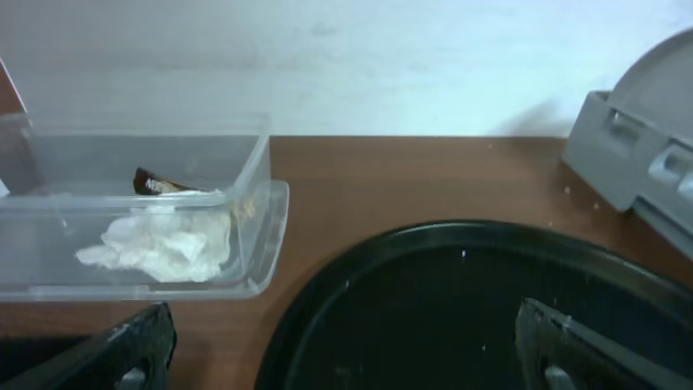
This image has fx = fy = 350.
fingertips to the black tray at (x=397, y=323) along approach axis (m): 0.14
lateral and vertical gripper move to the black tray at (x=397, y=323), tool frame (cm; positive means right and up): +4, -15
